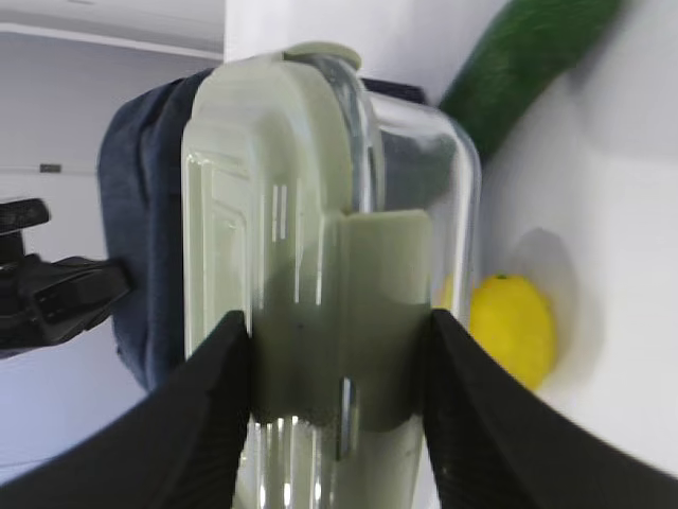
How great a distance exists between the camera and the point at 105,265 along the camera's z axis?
1.212ft

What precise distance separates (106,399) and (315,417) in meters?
1.618

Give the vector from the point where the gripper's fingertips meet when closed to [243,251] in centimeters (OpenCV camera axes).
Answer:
(-2.2, -2.2, 0.4)

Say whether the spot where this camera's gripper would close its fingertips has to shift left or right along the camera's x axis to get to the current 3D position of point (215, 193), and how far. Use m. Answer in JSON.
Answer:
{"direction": "left", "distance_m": 0.033}

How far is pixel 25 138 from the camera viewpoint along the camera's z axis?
1369 millimetres

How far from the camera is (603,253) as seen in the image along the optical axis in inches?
9.75

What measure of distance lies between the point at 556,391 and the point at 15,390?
5.058 ft

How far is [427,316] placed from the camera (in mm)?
109

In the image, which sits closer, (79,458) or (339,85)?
(79,458)

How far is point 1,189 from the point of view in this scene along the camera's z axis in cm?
134.8

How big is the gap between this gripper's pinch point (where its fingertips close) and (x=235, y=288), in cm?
3.1

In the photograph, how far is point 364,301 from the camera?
0.319 ft

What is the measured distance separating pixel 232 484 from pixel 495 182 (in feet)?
0.818

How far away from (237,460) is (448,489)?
0.040m

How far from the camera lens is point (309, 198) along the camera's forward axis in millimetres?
96

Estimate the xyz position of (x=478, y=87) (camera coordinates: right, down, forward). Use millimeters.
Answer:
(69, -74, 262)

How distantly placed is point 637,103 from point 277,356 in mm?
209

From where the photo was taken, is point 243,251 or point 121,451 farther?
point 243,251

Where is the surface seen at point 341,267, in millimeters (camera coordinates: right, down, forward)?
(0, 6, 94)

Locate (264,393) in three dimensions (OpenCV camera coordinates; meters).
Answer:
(-0.016, 0.034, 0.111)

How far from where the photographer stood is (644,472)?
0.204 feet

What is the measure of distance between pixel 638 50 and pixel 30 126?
1.492 metres

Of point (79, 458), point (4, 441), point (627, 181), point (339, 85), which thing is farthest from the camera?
point (4, 441)

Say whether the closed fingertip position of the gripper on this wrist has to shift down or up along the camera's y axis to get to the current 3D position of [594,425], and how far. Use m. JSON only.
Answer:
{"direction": "down", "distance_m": 0.067}

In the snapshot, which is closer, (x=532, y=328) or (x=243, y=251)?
(x=243, y=251)

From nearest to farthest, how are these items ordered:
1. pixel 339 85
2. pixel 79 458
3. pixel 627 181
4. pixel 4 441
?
pixel 79 458 < pixel 339 85 < pixel 627 181 < pixel 4 441

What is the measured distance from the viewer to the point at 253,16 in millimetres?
692
